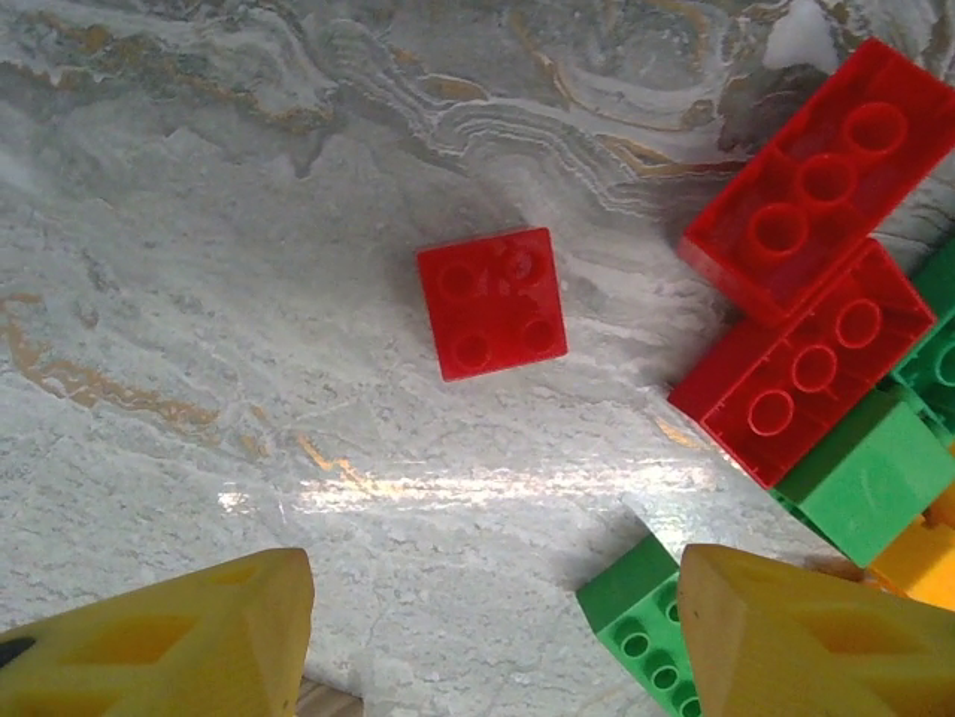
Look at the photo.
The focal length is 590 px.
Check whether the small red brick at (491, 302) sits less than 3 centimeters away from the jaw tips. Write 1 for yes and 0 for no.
0

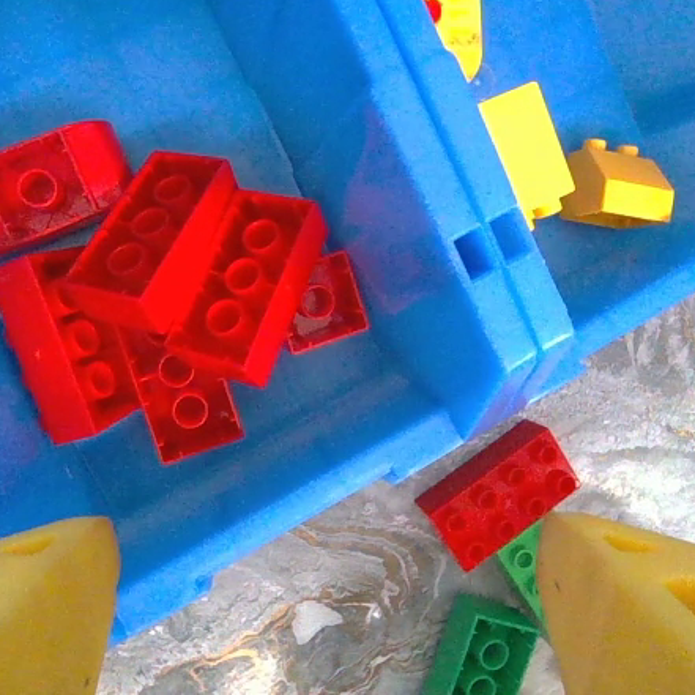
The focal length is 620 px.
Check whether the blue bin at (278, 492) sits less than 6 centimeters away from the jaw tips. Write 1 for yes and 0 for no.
0

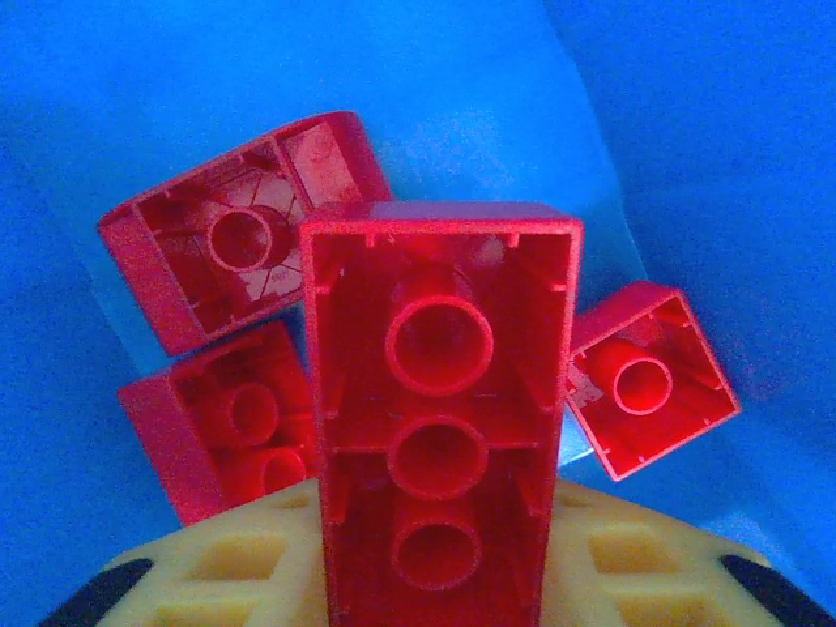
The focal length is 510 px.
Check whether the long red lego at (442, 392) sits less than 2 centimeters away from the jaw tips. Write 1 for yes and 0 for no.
0

